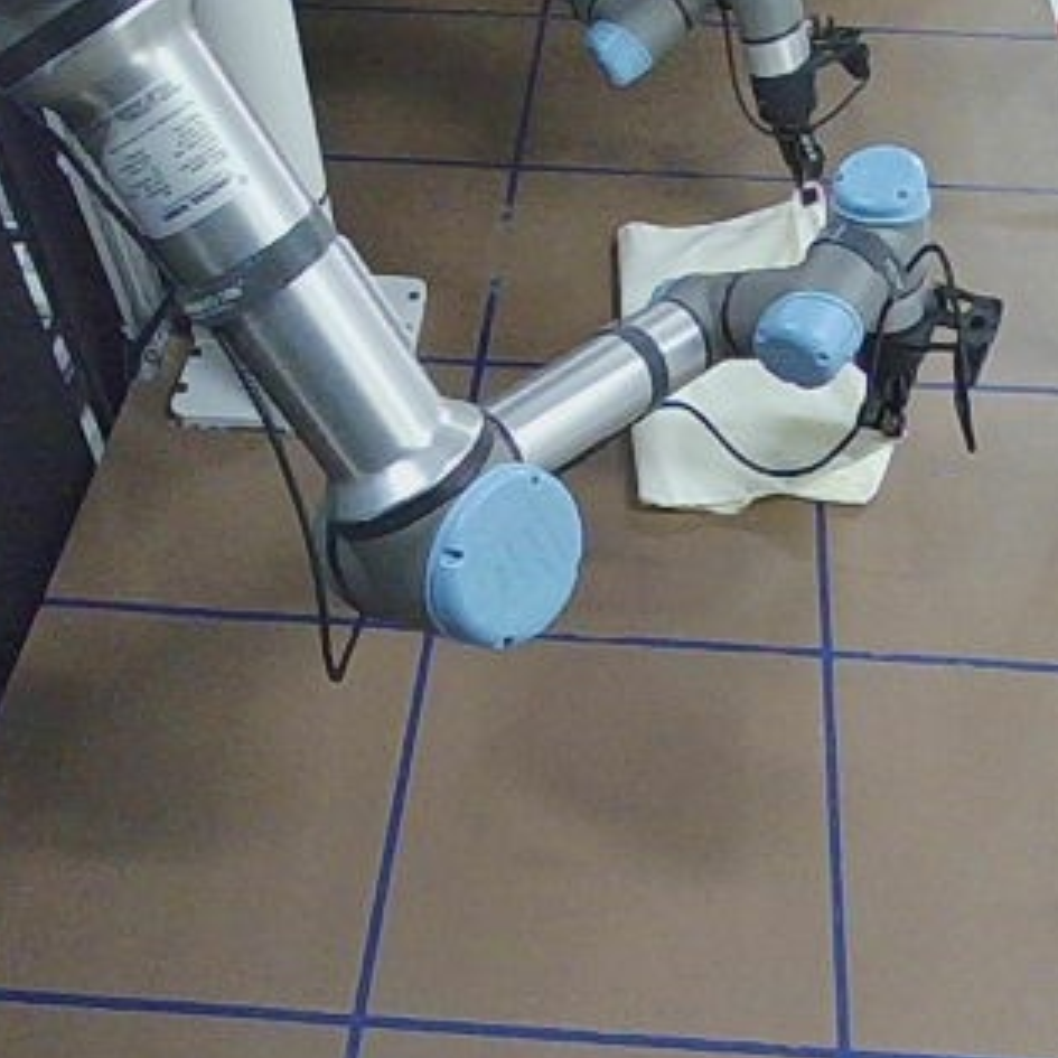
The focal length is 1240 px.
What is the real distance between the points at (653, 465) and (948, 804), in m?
0.480
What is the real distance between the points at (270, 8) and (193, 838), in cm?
74.8
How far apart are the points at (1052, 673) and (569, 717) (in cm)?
47.9
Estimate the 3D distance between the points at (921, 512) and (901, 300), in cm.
33.2
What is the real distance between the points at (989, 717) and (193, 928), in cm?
75.5
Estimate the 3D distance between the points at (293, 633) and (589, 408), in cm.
42.9
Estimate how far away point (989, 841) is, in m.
1.116
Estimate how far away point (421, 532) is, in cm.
73.7
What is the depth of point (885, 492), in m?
1.354
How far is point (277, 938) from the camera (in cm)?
106.2
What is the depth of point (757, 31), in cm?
138.8
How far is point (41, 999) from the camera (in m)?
1.029
